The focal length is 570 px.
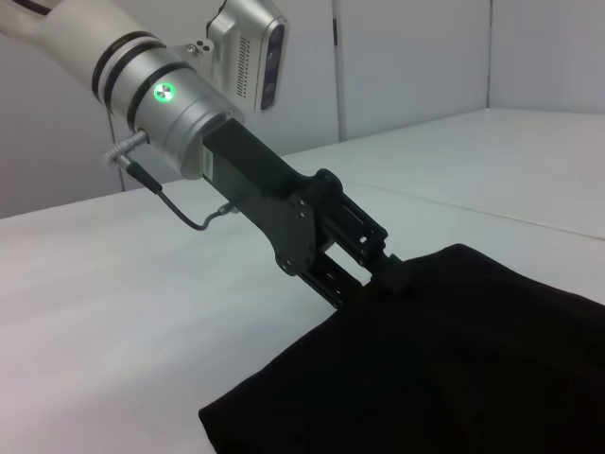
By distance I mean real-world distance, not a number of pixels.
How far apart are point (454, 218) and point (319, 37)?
539 mm

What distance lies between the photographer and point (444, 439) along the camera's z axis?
0.268 metres

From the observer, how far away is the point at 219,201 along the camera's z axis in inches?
28.86

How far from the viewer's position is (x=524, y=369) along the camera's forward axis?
11.74 inches

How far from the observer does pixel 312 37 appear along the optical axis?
998mm

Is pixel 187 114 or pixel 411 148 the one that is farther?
pixel 411 148

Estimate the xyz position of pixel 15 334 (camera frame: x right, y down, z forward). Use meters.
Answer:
(-0.214, 0.077, 0.422)

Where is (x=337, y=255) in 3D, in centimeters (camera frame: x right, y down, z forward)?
(2.6, 2.4, 51.0)

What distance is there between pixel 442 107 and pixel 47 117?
0.761 m

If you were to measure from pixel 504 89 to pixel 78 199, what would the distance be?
2.885 ft

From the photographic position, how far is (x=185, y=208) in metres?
0.717

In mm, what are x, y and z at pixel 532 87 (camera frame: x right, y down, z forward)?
(457, -288, 1178)

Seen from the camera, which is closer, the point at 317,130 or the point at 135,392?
the point at 135,392

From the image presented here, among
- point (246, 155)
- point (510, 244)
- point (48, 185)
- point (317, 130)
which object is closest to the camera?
point (246, 155)

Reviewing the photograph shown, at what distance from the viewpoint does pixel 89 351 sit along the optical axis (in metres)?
0.390

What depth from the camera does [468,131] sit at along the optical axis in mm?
1052

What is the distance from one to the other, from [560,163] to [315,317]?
52.3cm

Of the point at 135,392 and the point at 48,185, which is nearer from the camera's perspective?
the point at 135,392

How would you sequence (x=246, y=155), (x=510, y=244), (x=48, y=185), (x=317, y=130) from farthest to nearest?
(x=317, y=130) → (x=48, y=185) → (x=510, y=244) → (x=246, y=155)

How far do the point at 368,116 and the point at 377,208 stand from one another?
49.7 centimetres

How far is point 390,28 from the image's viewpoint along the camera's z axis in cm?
107.9

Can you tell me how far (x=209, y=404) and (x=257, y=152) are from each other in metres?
0.140

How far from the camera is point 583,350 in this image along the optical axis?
1.029 feet
